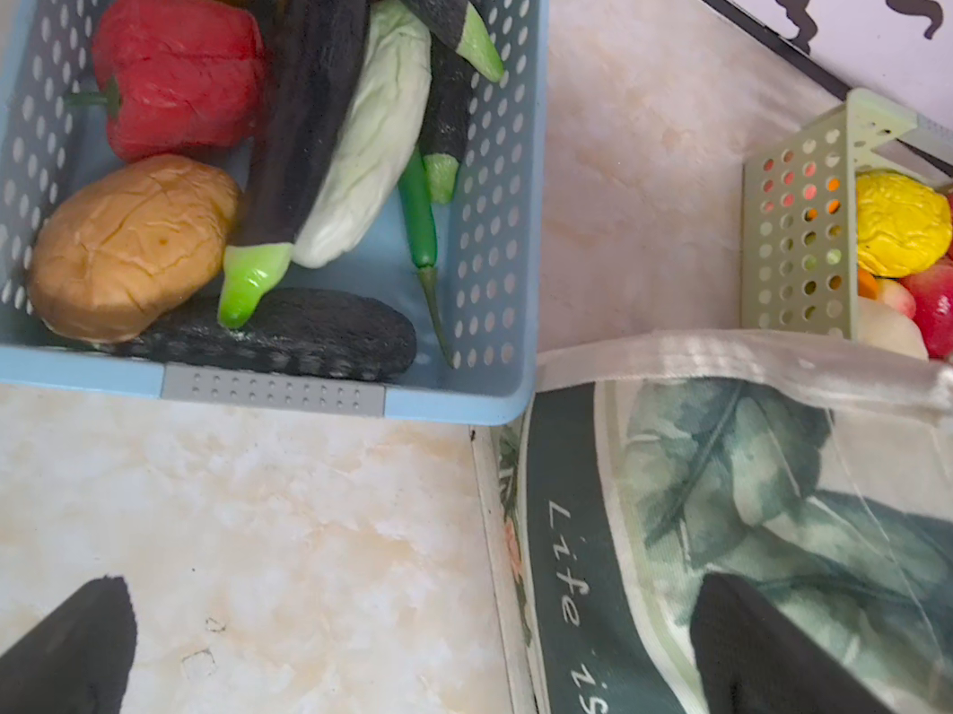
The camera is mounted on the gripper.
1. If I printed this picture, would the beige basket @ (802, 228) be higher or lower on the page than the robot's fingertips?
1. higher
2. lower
1
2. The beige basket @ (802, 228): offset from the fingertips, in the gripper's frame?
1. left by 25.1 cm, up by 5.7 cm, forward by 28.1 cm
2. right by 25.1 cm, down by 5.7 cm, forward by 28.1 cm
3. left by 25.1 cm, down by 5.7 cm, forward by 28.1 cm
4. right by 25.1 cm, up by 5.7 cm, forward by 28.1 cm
2
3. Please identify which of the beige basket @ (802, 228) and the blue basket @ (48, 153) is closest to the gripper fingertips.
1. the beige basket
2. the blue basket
2
